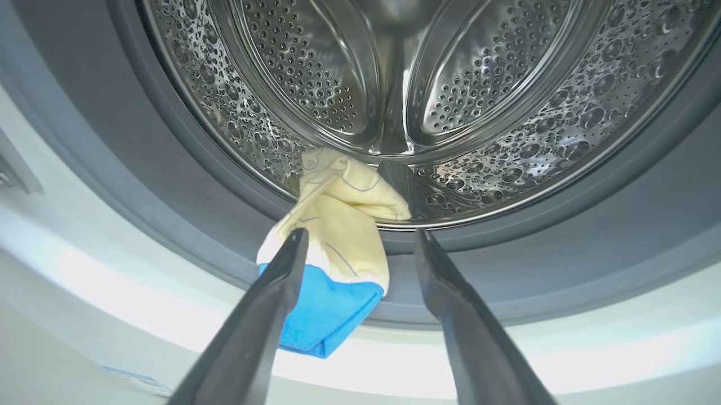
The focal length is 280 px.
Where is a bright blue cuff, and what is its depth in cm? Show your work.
Pixel: (334, 305)
Opposite edges: (319, 357), (341, 282)
Apparent size = √((341 - 319)² + (357 - 282)²) = 78 px
Actual size ≈ 4.3 cm
Depth = focal length · actual size / apparent size = 280 · 4.3 / 78 = 15.4 cm
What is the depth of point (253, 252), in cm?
17.6
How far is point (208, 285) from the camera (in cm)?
18.8
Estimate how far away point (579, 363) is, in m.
0.184
